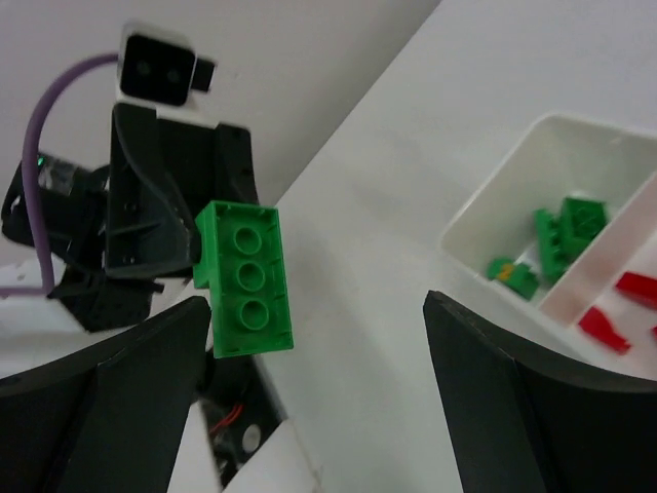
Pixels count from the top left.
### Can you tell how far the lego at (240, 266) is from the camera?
16.6 centimeters

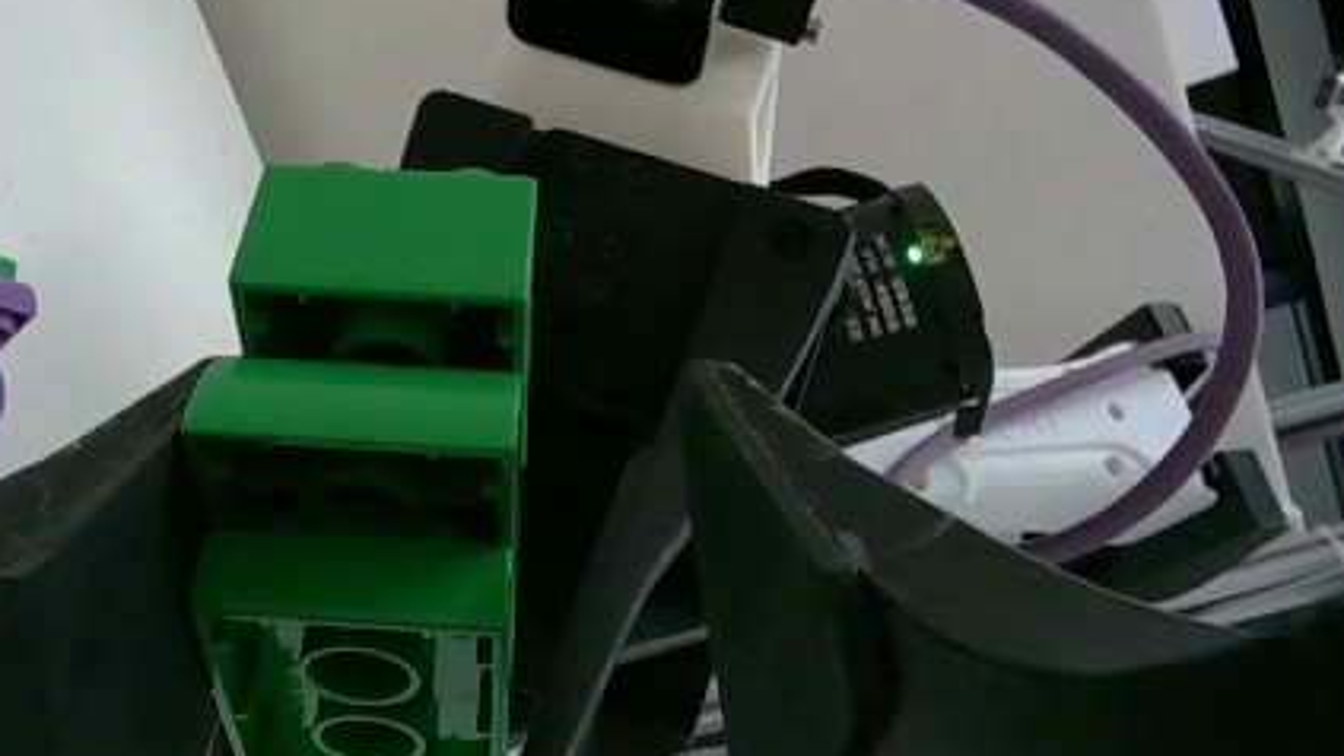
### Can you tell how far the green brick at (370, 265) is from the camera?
12.3 centimeters

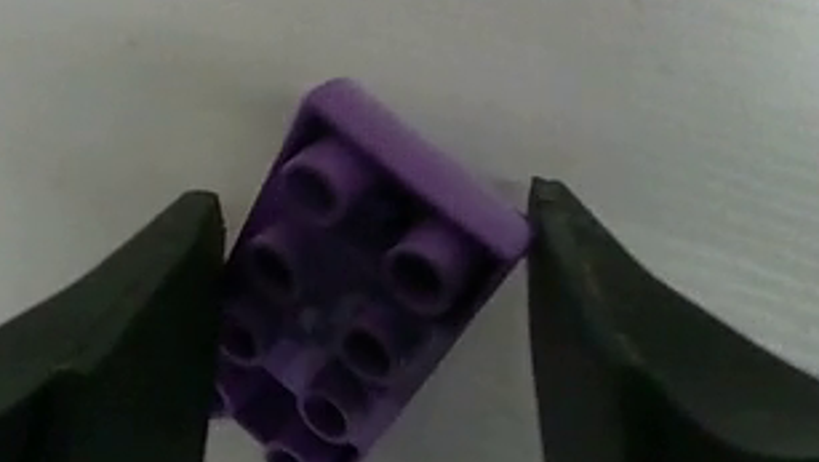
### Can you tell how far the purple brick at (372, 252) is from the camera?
13.8 centimeters

